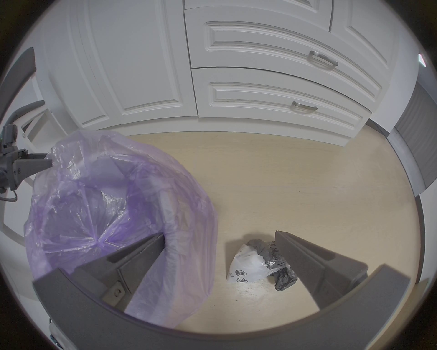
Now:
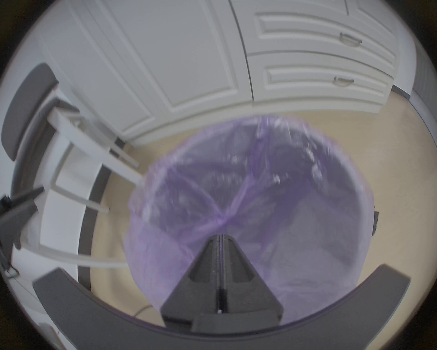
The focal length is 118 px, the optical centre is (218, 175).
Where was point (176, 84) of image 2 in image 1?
[126, 90]
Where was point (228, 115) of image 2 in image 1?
[175, 127]
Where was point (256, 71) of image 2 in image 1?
[201, 87]
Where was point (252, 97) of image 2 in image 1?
[197, 113]
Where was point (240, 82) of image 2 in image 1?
[185, 96]
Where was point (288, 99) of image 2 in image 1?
[236, 119]
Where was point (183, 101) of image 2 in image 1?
[132, 107]
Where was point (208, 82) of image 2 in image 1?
[154, 92]
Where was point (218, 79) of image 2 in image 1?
[163, 90]
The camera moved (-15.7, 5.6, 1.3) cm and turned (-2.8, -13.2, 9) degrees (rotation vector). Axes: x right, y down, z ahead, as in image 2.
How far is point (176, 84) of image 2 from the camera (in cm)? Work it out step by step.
In image 1: (126, 90)
Lens distortion: too large to triangulate
Estimated depth ~ 36.4 cm
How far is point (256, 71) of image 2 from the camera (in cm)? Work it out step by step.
In image 1: (201, 87)
Lens distortion: too large to triangulate
Estimated depth ~ 31.2 cm
